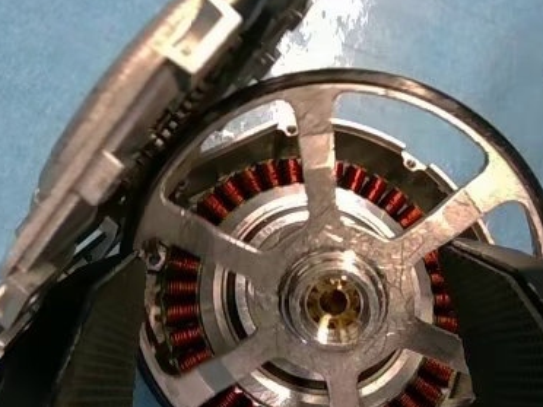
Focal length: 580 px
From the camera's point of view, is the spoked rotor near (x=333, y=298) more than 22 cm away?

no

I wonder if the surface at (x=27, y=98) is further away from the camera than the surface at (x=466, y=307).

yes

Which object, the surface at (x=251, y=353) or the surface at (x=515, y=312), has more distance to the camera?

the surface at (x=251, y=353)

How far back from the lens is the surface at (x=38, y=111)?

17.3 cm

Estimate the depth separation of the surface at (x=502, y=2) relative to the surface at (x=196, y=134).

11.2 cm

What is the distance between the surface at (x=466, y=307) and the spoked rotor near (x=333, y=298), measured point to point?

2.8 cm

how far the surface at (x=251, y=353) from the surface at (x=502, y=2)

17.5 cm

